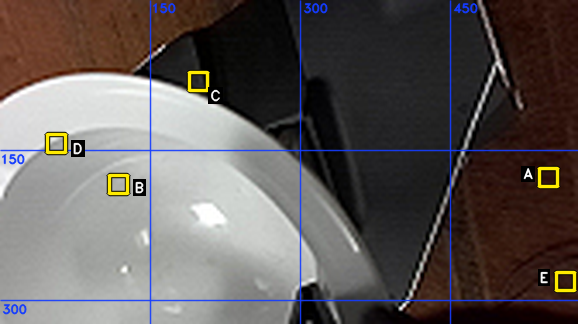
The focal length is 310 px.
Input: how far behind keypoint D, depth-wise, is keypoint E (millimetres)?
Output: 456 millimeters
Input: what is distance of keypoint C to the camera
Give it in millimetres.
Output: 557 millimeters
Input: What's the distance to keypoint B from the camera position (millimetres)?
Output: 153 millimeters
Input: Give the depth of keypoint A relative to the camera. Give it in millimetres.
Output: 572 millimeters
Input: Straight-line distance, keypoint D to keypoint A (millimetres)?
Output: 728 millimeters
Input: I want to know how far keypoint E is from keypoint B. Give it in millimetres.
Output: 777 millimeters
